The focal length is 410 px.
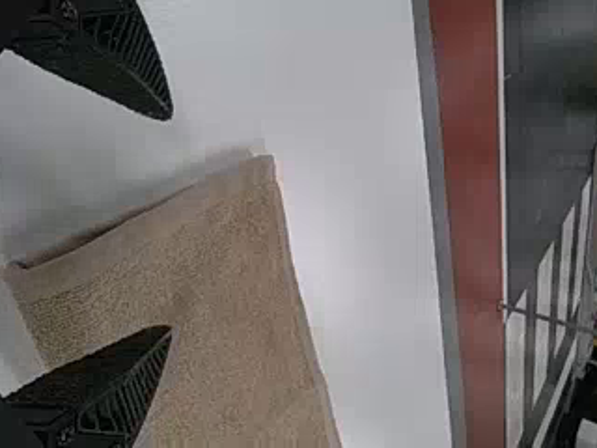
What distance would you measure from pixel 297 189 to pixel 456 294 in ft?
8.433

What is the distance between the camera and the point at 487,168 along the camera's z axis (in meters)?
2.677

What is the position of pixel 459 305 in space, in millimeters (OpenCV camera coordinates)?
(1108, 557, 2686)

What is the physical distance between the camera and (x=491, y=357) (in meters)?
3.409

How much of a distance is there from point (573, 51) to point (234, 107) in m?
4.869

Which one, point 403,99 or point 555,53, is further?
point 555,53

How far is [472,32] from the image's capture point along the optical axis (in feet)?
7.241

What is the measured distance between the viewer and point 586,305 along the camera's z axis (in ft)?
21.087

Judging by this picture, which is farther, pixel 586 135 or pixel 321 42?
pixel 586 135

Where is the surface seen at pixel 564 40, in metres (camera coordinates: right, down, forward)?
(2.482, -1.721, 3.540)

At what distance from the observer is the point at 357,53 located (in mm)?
347

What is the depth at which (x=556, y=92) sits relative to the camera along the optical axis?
3.641 meters

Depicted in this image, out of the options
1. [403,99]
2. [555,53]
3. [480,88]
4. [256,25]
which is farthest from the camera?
[555,53]

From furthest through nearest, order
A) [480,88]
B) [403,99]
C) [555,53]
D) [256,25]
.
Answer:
[555,53], [480,88], [403,99], [256,25]

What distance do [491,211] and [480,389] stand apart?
5.164ft

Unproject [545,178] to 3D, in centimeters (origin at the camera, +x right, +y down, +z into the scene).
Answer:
(244.4, -45.2, 378.3)

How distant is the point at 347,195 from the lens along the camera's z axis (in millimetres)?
372

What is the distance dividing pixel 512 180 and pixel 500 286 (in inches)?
35.52

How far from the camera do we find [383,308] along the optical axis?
445mm

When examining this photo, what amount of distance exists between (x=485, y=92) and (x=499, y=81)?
0.726 feet

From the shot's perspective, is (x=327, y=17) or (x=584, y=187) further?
(x=584, y=187)

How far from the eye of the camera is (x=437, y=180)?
7.123 ft

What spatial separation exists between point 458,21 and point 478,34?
0.292 metres
